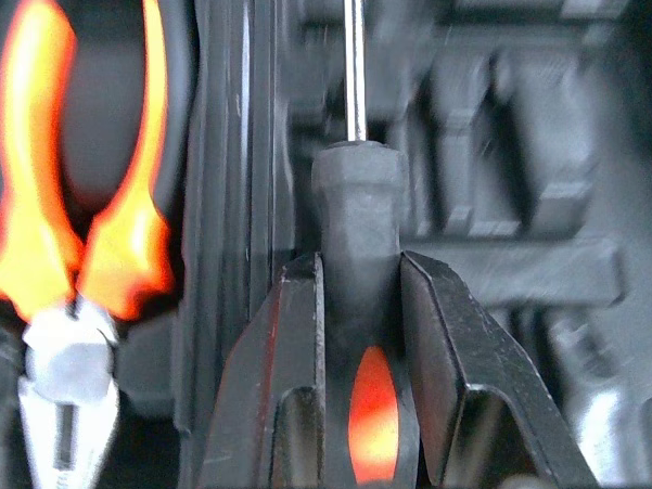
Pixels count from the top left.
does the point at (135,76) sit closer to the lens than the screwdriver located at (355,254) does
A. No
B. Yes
A
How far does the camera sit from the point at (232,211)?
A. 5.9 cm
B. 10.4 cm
B
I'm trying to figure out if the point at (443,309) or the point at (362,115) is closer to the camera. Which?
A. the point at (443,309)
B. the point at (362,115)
A
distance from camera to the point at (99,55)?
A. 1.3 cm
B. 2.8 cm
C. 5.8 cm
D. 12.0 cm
D
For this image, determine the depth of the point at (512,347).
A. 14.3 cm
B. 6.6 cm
B
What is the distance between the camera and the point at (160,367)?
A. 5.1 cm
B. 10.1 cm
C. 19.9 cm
B
